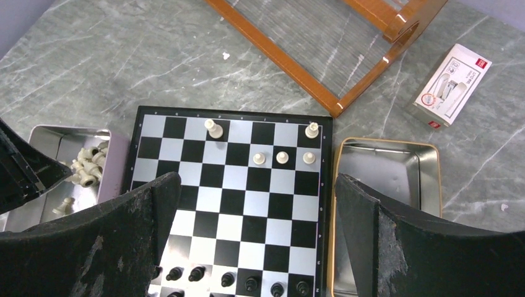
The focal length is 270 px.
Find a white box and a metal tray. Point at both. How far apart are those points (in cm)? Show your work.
White box: at (440, 102), depth ~ 34.5 cm
Metal tray: at (394, 166), depth ~ 36.2 cm
Offset across the image ~ 9.9 cm
Depth offset = 36.2 - 34.5 = 1.7 cm
Total distance = sqrt(offset across the image**2 + depth offset**2) = sqrt(9.9**2 + 1.7**2) = 10.0 cm
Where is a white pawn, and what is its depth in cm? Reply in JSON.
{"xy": [213, 128], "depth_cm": 34.4}
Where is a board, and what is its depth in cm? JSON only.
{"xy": [250, 226], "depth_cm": 34.4}
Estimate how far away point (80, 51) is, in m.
0.440
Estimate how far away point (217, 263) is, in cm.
33.7
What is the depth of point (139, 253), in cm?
10.3
